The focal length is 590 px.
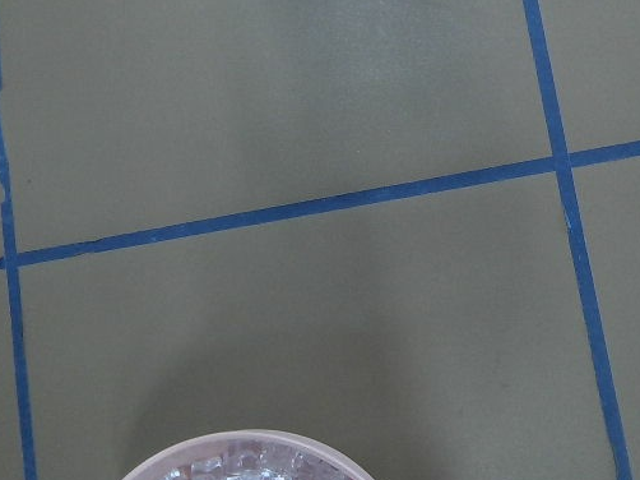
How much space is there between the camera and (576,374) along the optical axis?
0.37 metres

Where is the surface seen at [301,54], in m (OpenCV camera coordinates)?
(-0.013, -0.134, 0.423)

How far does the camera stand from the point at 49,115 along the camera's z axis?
1.502 feet

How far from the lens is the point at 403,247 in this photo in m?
0.40

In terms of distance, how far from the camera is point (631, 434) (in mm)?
366

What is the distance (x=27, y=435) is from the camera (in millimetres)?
443

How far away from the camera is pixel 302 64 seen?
42.3 centimetres

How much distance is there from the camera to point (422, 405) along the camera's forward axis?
39.1 cm

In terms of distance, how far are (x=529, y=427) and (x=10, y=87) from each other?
1.485ft

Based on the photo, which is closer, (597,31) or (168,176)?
(597,31)

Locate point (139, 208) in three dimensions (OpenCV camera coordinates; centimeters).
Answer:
(-13.2, -2.3, 43.9)

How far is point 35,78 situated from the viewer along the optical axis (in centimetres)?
46.2

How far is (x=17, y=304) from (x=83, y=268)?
0.193ft

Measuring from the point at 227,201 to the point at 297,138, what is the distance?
67 millimetres

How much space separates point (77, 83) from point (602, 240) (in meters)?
0.40

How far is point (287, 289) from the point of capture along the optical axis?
41.4 cm

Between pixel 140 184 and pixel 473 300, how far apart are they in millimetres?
253

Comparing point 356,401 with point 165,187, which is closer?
point 356,401

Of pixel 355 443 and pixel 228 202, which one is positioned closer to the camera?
pixel 355 443

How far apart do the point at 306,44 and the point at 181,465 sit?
29.0cm

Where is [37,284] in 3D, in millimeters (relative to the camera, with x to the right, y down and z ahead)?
(-209, 33, 450)
